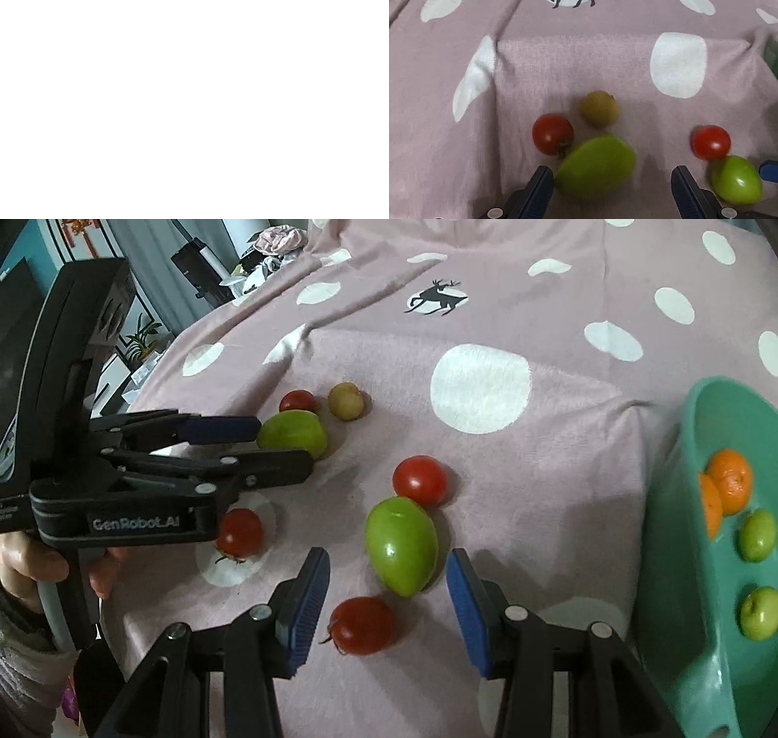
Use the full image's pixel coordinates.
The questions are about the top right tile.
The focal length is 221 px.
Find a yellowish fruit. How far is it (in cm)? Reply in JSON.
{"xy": [599, 109], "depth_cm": 15.2}
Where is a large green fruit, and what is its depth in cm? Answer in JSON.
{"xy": [596, 168], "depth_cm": 11.7}
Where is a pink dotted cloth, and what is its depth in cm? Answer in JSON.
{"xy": [581, 53], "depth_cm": 17.1}
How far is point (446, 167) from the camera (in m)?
0.12
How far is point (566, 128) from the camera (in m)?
0.14
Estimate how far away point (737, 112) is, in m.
0.20
